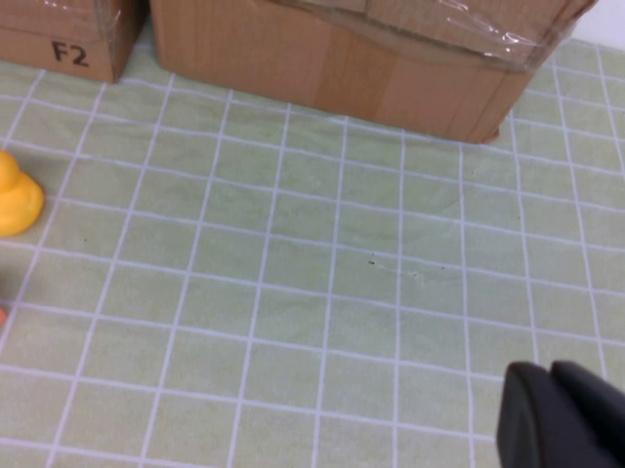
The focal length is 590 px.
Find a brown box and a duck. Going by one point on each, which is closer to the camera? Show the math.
Brown box: pixel (369, 62), depth ≈ 44.6 cm
Duck: pixel (22, 197), depth ≈ 39.2 cm
Depths: 39.2 < 44.6
Closer to the camera: duck
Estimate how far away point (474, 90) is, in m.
0.45
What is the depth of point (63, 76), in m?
0.47
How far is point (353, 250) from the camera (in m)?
0.44
